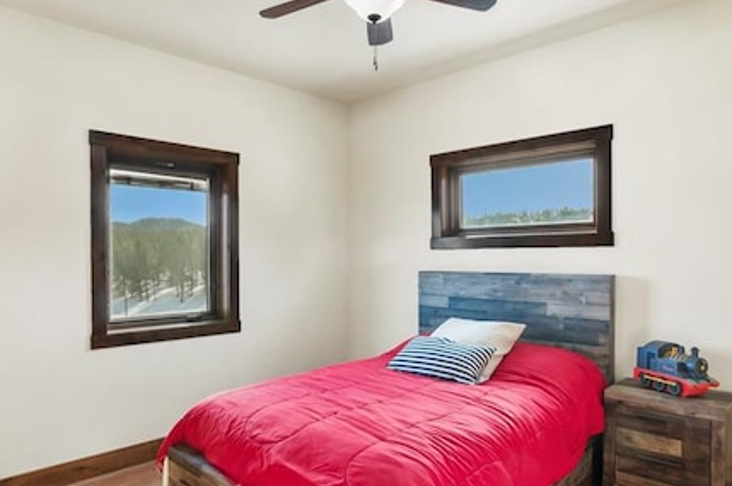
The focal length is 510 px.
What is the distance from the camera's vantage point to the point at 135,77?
127 inches

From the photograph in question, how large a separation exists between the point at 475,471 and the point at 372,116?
10.4 ft

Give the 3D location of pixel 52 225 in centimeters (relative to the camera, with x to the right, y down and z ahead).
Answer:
(-177, -9, 288)

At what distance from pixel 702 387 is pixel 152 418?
3.14m

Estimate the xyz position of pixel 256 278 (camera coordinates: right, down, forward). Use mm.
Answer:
(-820, 275, 3821)

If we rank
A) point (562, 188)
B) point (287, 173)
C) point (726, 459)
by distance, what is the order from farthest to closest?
point (287, 173) > point (562, 188) > point (726, 459)

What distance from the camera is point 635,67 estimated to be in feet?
9.57

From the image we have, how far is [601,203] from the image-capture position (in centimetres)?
304

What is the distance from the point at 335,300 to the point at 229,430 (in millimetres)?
2357

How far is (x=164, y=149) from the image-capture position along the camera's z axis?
332 centimetres

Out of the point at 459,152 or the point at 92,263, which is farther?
the point at 459,152

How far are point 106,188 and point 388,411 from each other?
220cm

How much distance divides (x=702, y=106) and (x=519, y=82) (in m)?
1.08

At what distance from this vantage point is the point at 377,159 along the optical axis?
4.26m

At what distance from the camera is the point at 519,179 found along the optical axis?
3499 mm

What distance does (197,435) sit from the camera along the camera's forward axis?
7.15ft

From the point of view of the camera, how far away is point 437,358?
275cm

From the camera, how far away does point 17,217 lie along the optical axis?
2.77m

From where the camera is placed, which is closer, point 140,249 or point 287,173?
point 140,249

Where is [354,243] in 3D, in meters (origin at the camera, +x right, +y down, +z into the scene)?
(-0.10, 0.01, 4.43)

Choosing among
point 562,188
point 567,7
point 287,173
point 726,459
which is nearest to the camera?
point 726,459

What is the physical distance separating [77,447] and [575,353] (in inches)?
116

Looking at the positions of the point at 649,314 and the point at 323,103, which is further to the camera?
the point at 323,103
